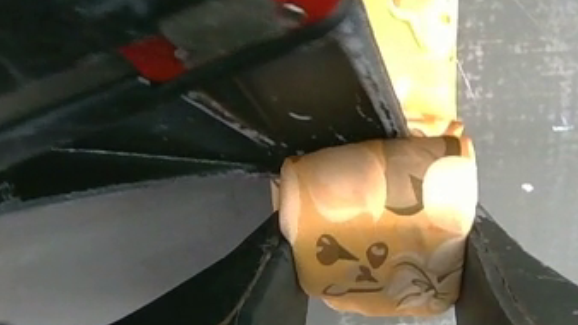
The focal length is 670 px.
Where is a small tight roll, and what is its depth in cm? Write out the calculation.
Pixel: (380, 223)
Edge pixels: (279, 223), (472, 223)
Apparent size = 472 - 279 = 193 px
Actual size ≈ 3.4 cm
Distance from the camera = focal length × actual size / apparent size = 670 × 3.4 / 193 = 11.8 cm
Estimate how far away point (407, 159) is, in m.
0.118
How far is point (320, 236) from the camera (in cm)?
11.7
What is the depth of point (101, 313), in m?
0.156
